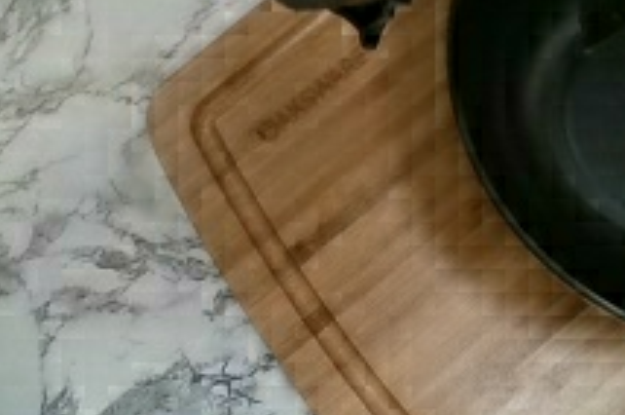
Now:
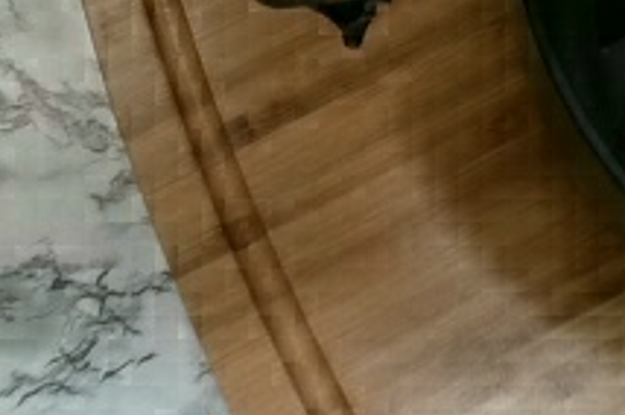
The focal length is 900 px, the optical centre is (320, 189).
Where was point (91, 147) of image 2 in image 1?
[195, 277]
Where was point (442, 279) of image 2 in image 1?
[460, 325]
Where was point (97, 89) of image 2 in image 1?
[190, 235]
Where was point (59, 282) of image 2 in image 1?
[196, 377]
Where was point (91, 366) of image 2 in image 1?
out of view
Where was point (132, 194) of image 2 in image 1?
[231, 305]
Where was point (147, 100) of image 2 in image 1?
[231, 242]
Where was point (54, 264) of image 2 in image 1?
[189, 365]
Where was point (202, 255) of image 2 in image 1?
[295, 343]
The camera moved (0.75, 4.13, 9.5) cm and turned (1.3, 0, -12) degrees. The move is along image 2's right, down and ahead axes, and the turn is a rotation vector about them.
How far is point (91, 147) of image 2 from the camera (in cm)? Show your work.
Same point in image 1: (195, 277)
Lens distortion: small
Corrected for the turn = (195, 277) rotated by (-1.3, 0, 12) degrees = (177, 270)
Shift in y = 270 − 147 = 123 px
Pixels from centre = 270 − 189 = 81 px
Depth = (focal length × move down − pixels from centre × move ahead) ÷ shift = (900 × 4.13 − 81 × 9.5) ÷ 123 = (3717 − 769.5) ÷ 123 = 2947.5 ÷ 123 = 24.0 cm
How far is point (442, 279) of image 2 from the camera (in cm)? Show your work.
Same point in image 1: (460, 325)
Lens distortion: small
Corrected for the turn = (460, 325) rotated by (-1.3, 0, 12) degrees = (427, 372)
Shift in y = 372 − 279 = 93 px
Pixels from centre = 372 − 189 = 183 px
Depth = (focal length × move down − pixels from centre × move ahead) ÷ shift = (900 × 4.13 − 183 × 9.5) ÷ 93 = (3717 − 1738.5) ÷ 93 = 1978.5 ÷ 93 = 21.3 cm
